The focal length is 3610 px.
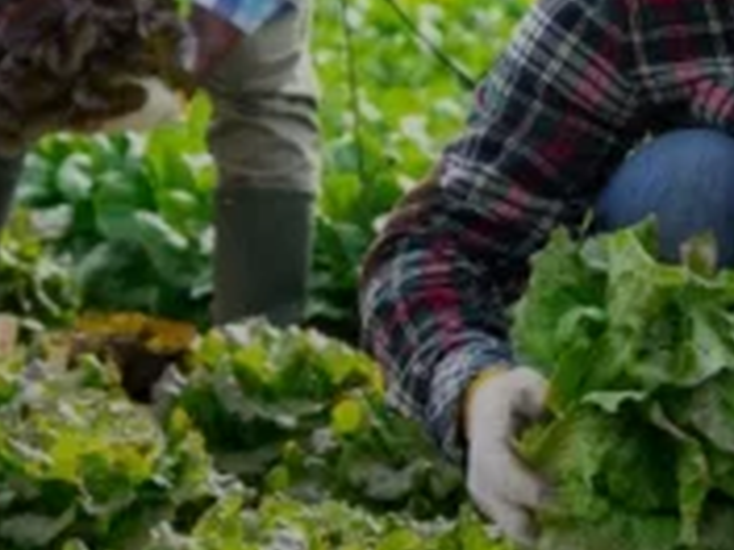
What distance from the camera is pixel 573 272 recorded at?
3.87 m

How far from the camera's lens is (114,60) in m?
6.53

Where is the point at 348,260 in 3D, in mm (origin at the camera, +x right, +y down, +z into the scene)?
(-41, -31, 7825)

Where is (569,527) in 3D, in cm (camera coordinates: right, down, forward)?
(21, 27, 383)

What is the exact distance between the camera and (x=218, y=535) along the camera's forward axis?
181 inches

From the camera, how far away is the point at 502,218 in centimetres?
446

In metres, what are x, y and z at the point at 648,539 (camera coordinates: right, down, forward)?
(0.29, 0.28, 3.78)

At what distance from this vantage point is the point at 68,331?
7631 mm

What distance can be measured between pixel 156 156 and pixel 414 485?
10.5 feet

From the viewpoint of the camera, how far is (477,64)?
13043mm

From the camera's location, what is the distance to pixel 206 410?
6.15m

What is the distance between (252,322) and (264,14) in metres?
0.56

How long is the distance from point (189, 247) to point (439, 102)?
1834mm

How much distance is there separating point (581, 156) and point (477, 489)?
0.70m

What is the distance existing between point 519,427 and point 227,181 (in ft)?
10.3

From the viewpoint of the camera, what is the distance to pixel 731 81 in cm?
444

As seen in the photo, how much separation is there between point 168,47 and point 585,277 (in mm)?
2870

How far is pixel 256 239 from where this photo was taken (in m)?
7.06
